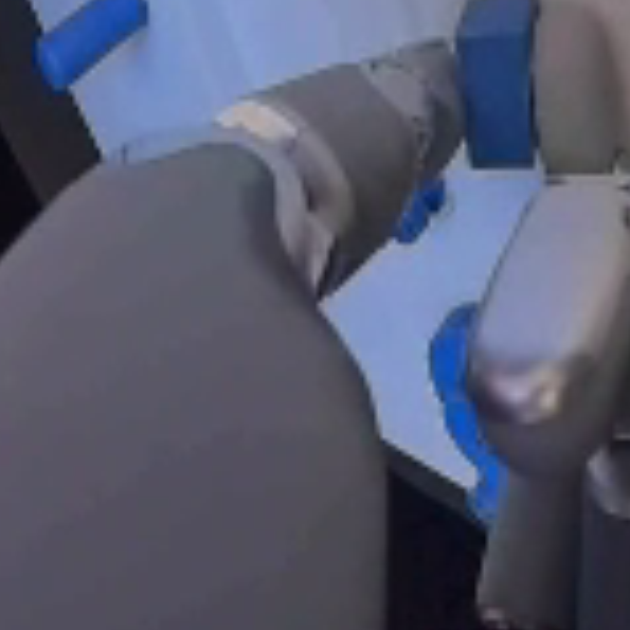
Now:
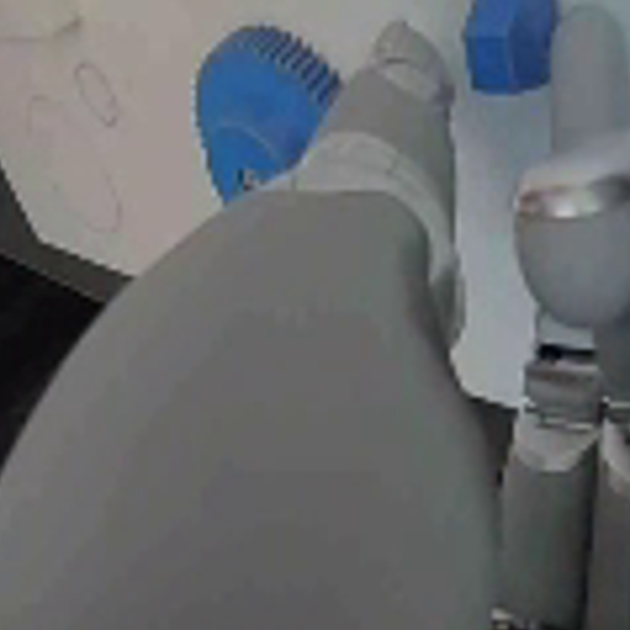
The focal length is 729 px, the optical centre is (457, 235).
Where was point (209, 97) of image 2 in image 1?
[448, 365]
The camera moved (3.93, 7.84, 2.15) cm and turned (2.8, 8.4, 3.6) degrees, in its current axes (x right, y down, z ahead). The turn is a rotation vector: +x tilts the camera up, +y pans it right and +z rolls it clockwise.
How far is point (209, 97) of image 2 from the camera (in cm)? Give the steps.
Match in image 1: (448, 365)
Lens distortion: too large to triangulate
Estimated depth: about 20.6 cm
